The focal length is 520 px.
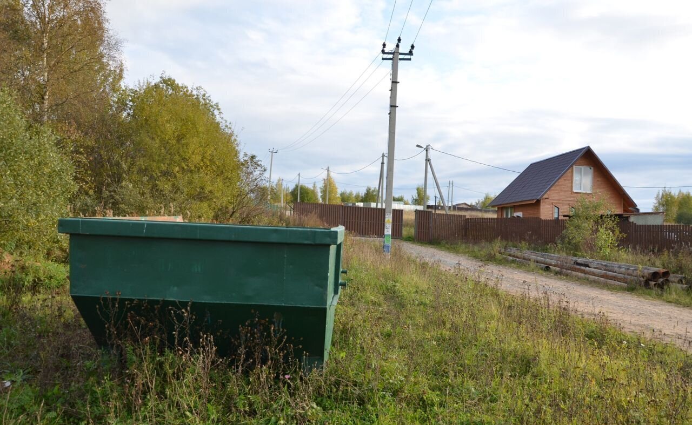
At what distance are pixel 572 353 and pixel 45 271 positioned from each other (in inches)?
346

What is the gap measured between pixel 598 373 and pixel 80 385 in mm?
4477

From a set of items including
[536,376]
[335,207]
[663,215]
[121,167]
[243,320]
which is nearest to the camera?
[243,320]

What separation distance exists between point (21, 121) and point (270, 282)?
1029 cm

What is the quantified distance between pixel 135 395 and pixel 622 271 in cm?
1244

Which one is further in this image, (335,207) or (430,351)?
(335,207)

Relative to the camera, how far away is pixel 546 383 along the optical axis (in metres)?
4.66

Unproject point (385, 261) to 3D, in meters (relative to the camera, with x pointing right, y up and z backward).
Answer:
(0.96, -1.17, -12.43)

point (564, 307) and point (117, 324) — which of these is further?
point (564, 307)

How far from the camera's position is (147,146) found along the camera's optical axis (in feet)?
71.5

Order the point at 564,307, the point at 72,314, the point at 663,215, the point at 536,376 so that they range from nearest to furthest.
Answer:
the point at 536,376 < the point at 72,314 < the point at 564,307 < the point at 663,215

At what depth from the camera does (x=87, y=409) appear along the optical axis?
3570 mm

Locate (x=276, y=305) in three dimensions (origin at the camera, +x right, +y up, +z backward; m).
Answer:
(-0.50, -0.67, -3.71)

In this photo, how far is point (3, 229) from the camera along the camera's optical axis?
33.5 ft

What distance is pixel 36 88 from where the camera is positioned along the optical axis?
18.9m

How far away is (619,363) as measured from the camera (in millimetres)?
5160

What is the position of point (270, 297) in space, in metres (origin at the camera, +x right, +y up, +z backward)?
(-0.55, -0.61, -3.72)

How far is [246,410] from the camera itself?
3830 millimetres

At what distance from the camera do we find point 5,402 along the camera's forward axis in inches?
142

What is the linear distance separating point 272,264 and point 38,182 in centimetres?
946

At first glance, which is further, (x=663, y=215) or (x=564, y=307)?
(x=663, y=215)

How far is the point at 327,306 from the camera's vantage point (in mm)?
3783

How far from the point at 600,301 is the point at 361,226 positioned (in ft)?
81.0
